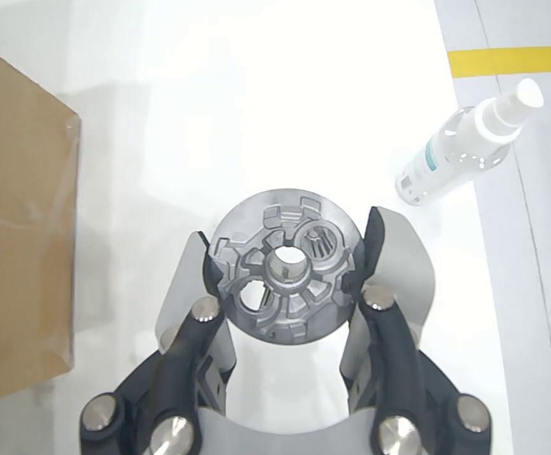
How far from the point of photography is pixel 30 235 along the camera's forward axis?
0.779 feet

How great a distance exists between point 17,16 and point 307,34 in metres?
0.327

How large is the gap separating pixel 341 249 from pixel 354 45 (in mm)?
265

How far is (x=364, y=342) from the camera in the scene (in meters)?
0.080

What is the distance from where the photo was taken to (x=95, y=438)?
0.217 ft

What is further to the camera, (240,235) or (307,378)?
(307,378)

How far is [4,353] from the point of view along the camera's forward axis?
212mm

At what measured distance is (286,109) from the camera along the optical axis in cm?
28.4

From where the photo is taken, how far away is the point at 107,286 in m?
0.279

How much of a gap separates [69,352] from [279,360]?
178 mm

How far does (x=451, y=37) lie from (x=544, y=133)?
442mm

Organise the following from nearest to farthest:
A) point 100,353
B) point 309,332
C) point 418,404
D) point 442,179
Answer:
point 418,404
point 309,332
point 442,179
point 100,353

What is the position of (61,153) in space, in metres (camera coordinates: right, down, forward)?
(-0.187, -0.062, 0.270)

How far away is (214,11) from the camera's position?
1.003ft

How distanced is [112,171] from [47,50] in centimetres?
16.5

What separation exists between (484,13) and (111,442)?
1426 mm

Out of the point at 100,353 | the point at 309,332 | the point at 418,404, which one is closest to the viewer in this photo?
the point at 418,404

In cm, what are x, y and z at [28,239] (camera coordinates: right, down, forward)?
(-18.6, 1.0, 23.6)

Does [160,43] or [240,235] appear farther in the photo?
[160,43]

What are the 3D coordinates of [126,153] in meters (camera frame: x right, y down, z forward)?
(-0.142, -0.066, 0.294)

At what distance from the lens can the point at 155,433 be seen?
0.191 ft

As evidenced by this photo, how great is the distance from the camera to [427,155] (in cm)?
20.4

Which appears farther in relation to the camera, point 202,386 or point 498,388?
point 498,388
